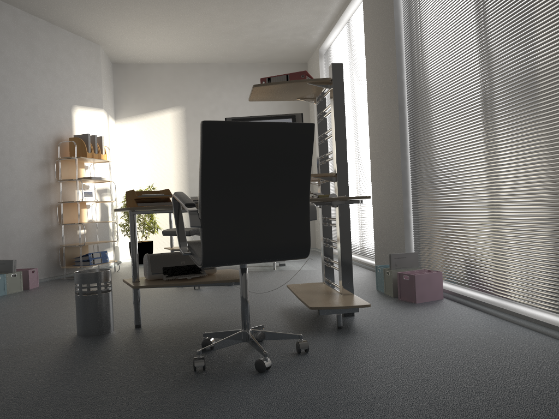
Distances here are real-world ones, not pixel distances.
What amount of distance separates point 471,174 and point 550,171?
0.75m

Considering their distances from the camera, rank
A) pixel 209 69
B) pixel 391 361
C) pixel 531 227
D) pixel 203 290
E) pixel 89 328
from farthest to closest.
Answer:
pixel 209 69, pixel 203 290, pixel 89 328, pixel 531 227, pixel 391 361

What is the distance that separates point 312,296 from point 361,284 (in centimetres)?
130

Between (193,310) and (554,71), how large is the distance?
102 inches

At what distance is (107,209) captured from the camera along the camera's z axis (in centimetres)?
650

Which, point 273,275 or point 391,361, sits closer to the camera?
point 391,361

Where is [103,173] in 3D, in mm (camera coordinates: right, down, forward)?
(-2345, -476, 6449)

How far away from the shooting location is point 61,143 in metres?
5.55

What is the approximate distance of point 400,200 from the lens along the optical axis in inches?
165

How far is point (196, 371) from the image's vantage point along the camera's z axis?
2093 millimetres

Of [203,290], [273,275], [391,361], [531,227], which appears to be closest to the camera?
[391,361]

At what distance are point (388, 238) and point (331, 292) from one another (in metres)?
1.63

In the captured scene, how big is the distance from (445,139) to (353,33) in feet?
8.34

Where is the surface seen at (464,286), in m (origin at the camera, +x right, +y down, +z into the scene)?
(1.27, 0.53, 3.33)

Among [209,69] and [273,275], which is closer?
[273,275]

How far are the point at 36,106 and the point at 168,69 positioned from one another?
2.44 m

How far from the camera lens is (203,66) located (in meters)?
7.49

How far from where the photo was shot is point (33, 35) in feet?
17.8

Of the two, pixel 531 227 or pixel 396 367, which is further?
pixel 531 227

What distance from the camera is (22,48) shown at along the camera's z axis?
208 inches

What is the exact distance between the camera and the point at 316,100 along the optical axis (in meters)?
3.44

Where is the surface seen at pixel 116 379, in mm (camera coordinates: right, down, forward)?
(-683, 715, 2030)

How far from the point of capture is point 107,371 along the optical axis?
2150 mm
